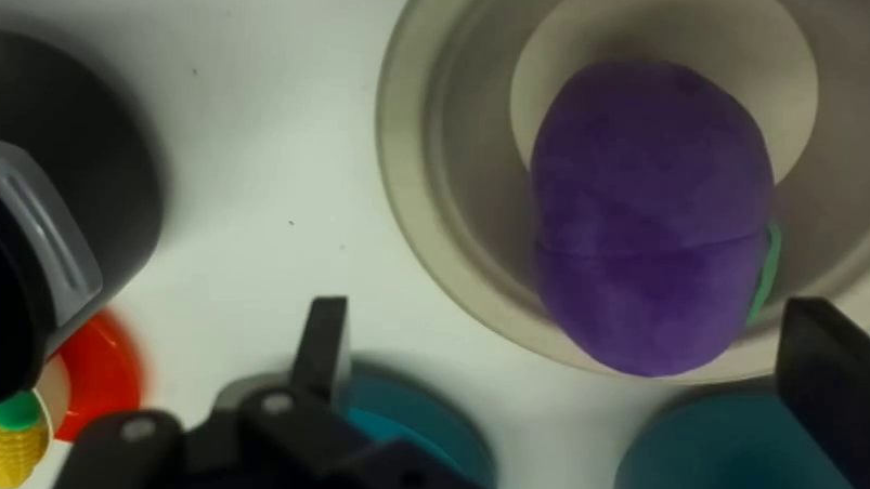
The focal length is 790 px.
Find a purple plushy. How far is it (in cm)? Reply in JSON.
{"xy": [652, 182], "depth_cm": 18.7}
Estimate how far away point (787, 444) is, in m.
0.258
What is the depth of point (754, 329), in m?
0.232
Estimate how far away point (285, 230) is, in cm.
30.4
